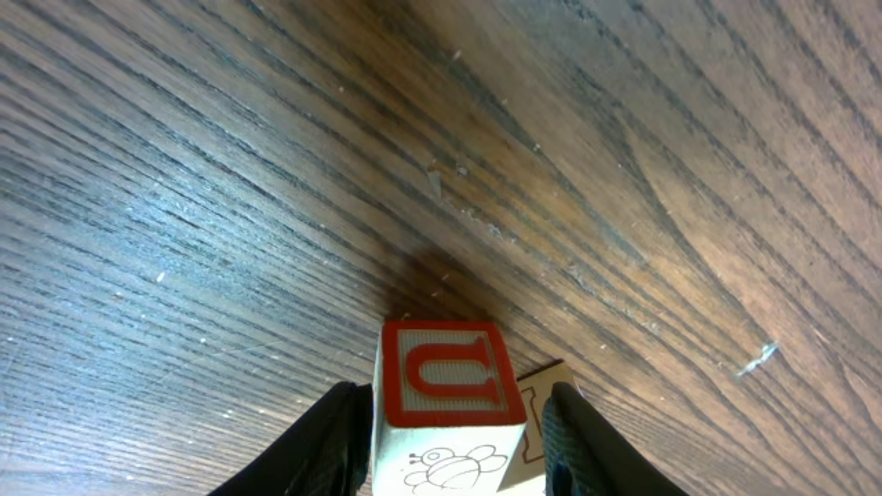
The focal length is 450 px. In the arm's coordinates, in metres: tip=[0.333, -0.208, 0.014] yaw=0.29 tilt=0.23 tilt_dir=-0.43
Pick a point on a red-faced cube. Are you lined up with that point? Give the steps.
Red-faced cube: pixel (448, 405)
Spot straight below the gripper: (437, 406)
Offset right in the picture: about 0.001 m
Offset up in the picture: about 0.005 m
Picture right, in the arm's axes = (cos(yaw), sin(yaw)) = (cos(0.29), sin(0.29)) = (0.958, 0.286)
Picture up, in the arm's axes = (-sin(yaw), cos(yaw)) = (-0.286, 0.958)
Move = offset right * picture right + offset up * picture up = 0.001 * (0.958, 0.286) + 0.005 * (-0.286, 0.958) = (0.000, 0.005) m
Goal = tip + move = (0.333, -0.208) + (0.000, 0.005) = (0.333, -0.203) m
Length of the move = sqrt(0.000^2 + 0.005^2) = 0.005 m
Lined up (within 0.02 m)? 0.005 < 0.02, so yes
